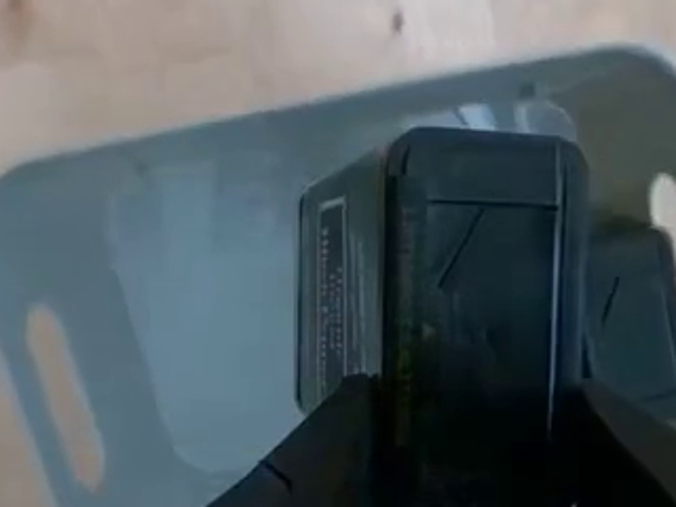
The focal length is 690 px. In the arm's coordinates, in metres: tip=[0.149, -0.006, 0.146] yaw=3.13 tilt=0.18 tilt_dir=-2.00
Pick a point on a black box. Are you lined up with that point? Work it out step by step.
Black box: at (486, 307)
Going straight down, the gripper lands at: (480, 401)
Offset right in the image ~ -0.001 m
Offset up in the image ~ 0.018 m
Image right, in the arm's axes = (cos(yaw), sin(yaw)) = (cos(3.13), sin(3.13)) = (-1.000, 0.012)
Image up, in the arm's axes = (-sin(yaw), cos(yaw)) = (-0.012, -1.000)
Move = offset right * image right + offset up * image up = -0.001 * (-1.000, 0.012) + 0.018 * (-0.012, -1.000) = (0.001, -0.018) m
New position = tip + move = (0.149, -0.006) + (0.001, -0.018) = (0.150, -0.024) m
Length of the move = sqrt(0.001**2 + (-0.018)**2) = 0.018 m
Lined up (within 0.02 m)? 0.018 < 0.02, so yes
